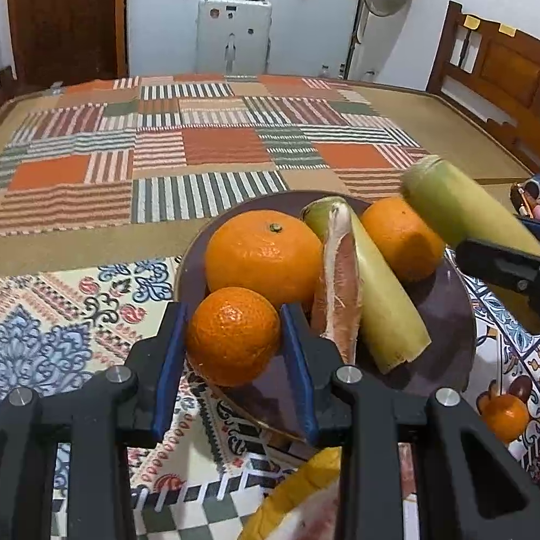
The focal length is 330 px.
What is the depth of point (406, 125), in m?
0.961
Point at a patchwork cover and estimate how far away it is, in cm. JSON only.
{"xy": [181, 148], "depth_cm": 70.6}
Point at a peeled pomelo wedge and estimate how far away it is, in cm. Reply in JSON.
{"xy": [338, 290], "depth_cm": 13.5}
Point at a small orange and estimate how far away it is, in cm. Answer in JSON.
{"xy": [234, 336], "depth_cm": 10.5}
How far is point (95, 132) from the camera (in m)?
0.751
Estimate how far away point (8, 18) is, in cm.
167.3
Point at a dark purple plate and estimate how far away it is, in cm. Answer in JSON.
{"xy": [447, 311], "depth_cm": 18.6}
